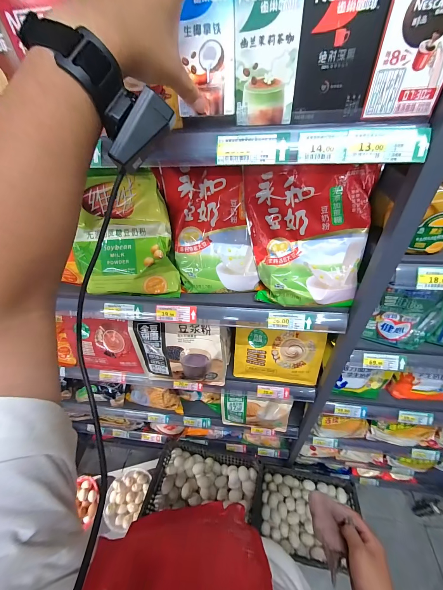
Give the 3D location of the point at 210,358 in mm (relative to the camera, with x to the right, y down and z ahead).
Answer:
(-31, 172, 640)

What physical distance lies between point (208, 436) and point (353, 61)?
1.289m

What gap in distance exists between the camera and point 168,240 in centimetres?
48.8

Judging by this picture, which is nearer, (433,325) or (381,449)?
(433,325)

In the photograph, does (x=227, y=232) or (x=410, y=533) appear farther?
(x=410, y=533)

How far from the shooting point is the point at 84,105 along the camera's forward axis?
18.6 centimetres

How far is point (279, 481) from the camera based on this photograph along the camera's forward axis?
45.33 inches

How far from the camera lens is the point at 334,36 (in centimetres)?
25.1

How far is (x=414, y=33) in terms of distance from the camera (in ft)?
0.795

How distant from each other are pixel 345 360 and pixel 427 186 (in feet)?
1.317

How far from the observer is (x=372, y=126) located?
293mm

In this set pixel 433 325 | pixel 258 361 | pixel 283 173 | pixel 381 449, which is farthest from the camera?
pixel 381 449

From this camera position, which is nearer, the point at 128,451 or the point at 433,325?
the point at 433,325

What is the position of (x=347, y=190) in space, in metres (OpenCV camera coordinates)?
(0.236, -0.196, 0.444)

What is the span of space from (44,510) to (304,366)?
621mm

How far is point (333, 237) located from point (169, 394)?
808mm

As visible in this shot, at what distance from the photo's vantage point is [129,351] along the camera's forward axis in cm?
72.3

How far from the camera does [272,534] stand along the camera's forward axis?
40.02 inches

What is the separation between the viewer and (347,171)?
0.434 meters

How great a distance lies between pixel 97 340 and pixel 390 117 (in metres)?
0.816

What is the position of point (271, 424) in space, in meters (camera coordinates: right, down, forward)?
(0.185, 0.477, 0.875)

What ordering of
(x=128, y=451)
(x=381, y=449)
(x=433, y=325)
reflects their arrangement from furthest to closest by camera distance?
(x=128, y=451) > (x=381, y=449) > (x=433, y=325)

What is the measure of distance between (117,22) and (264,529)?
1.522 m
